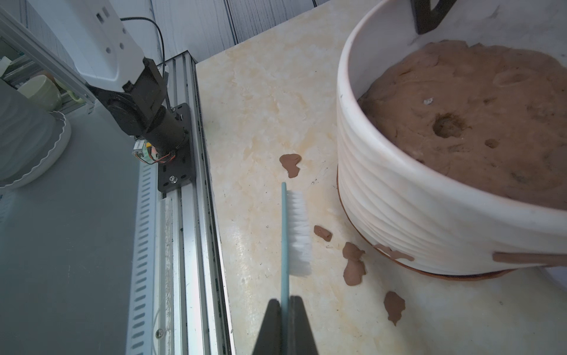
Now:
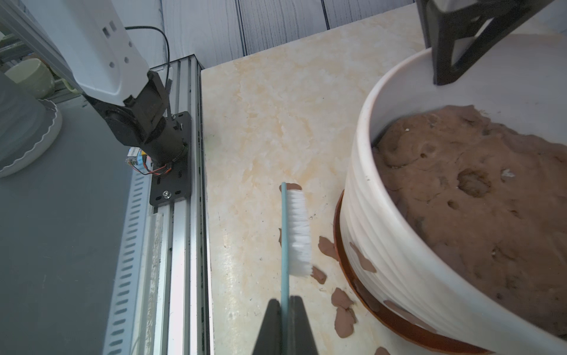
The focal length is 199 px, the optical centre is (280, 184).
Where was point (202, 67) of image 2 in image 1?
[196, 61]
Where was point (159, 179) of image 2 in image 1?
[164, 166]
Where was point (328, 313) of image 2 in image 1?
[336, 267]
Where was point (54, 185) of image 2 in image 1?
[69, 187]
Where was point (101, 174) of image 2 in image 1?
[111, 171]
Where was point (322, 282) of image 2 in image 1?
[328, 239]
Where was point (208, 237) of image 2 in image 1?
[216, 214]
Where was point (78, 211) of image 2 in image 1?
[93, 206]
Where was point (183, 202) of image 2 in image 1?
[190, 185]
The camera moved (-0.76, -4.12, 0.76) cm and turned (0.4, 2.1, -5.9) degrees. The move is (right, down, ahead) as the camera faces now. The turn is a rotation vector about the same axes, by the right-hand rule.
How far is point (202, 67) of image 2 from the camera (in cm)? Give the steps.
Match in image 1: (196, 61)
Lens distortion: small, but non-square pixels can throw off triangulation
Depth ≈ 55.9 cm
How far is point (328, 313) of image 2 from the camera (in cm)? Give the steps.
Match in image 1: (336, 267)
Lens distortion: small, but non-square pixels can throw off triangulation
Depth ≈ 23.4 cm
